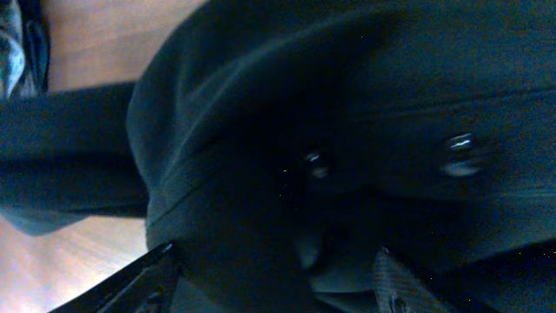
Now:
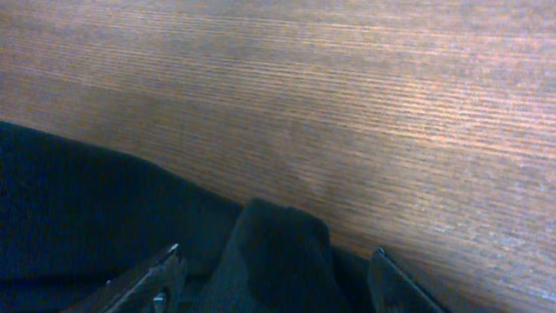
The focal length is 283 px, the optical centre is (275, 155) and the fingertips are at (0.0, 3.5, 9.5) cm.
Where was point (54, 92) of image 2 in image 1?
[110, 50]
